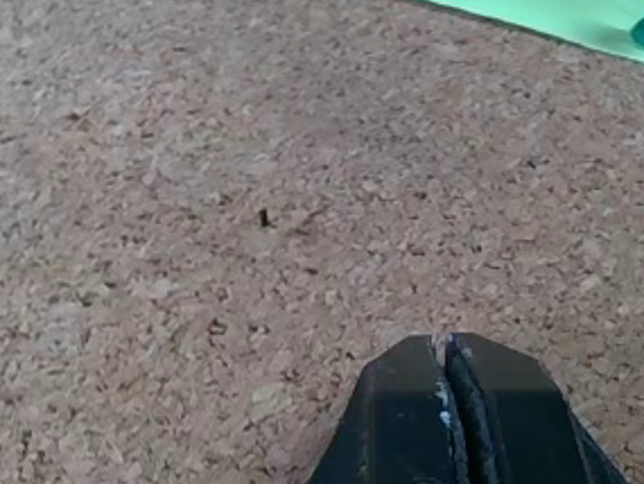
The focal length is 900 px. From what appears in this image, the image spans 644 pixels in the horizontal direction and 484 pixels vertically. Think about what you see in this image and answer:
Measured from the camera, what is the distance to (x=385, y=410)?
0.081m

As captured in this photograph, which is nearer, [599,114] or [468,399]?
[468,399]

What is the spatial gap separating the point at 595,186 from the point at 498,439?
0.062 meters

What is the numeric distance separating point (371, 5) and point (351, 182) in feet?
0.137

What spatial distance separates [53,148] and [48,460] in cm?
5.3

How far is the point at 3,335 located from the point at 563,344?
0.071m

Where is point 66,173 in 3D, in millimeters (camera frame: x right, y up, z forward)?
(-38, 10, 135)

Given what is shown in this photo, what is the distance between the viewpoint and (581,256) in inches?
4.64

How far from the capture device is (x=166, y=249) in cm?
12.4

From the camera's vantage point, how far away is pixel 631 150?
13.0cm

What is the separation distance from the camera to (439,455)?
0.073 meters

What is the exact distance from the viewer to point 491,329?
11.1cm

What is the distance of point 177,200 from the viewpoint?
5.10 inches

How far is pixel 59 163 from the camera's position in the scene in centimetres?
13.6

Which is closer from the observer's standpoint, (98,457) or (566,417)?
(566,417)

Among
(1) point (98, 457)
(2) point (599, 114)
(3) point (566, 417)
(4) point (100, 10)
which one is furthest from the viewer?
(4) point (100, 10)

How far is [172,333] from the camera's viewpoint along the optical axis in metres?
0.114

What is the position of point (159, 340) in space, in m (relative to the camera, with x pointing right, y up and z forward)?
(-0.021, -0.013, 0.114)

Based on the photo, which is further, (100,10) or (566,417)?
(100,10)

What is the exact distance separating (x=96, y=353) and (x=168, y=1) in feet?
0.243

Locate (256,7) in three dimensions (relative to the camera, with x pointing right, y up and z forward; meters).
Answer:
(-0.011, 0.041, 0.158)

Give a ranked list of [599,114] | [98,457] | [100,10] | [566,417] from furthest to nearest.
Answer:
[100,10], [599,114], [98,457], [566,417]

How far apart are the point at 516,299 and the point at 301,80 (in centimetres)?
5.3
